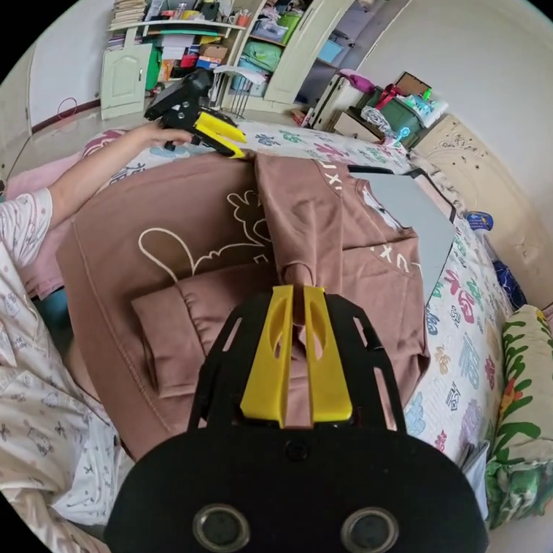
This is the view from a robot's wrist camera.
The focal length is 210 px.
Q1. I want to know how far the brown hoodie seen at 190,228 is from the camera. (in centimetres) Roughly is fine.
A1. 41 cm or so.

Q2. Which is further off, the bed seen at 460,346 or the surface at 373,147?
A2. I'd go with the surface at 373,147.

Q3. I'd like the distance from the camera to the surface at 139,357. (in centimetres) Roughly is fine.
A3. Maybe 26 cm.

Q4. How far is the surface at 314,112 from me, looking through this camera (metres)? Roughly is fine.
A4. Close to 2.56 m.

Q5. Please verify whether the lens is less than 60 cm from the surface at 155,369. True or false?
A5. true

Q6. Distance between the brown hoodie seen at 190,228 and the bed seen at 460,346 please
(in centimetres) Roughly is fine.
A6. I'd say 95 cm.

